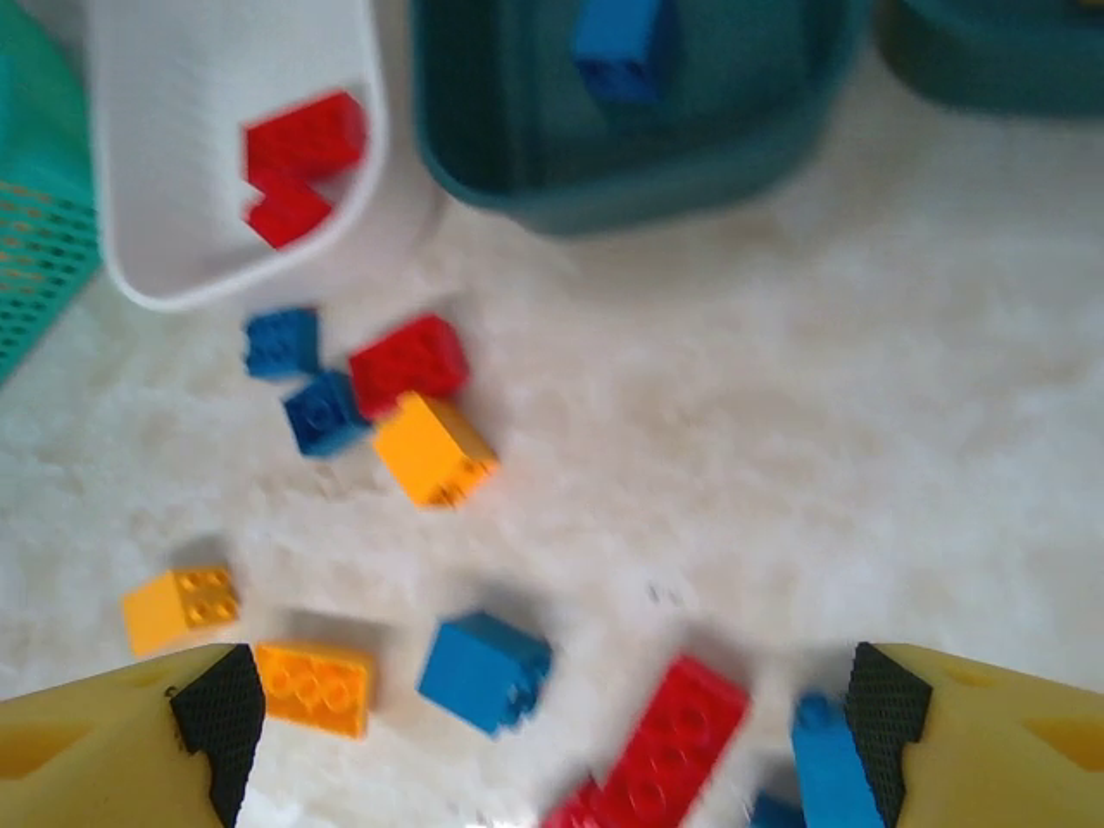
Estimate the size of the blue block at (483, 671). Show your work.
Real span ≈ 4.9 cm
Endpoints: (431, 647), (539, 698)
Span in pixels = √((539 − 431)² + (698 − 647)²) = 119 px
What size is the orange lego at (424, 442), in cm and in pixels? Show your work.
Real span ≈ 4.8 cm
Endpoints: (398, 413), (468, 493)
Span in pixels = √((468 − 398)² + (493 − 413)²) = 106 px
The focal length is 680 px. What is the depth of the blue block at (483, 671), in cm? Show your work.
Distance from the camera = focal length × real span / span in pixels = 680 × 4.9 / 119 = 28.0 cm
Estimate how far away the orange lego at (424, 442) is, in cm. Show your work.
Distance from the camera = focal length × real span / span in pixels = 680 × 4.8 / 106 = 30.8 cm
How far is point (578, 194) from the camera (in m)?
0.234
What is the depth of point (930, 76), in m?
0.236
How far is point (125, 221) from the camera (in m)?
0.335
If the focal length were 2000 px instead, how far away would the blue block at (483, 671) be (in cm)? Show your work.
Distance from the camera = focal length × real span / span in pixels = 2000 × 4.9 / 119 = 82.4 cm
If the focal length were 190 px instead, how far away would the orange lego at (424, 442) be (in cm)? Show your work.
Distance from the camera = focal length × real span / span in pixels = 190 × 4.8 / 106 = 8.6 cm
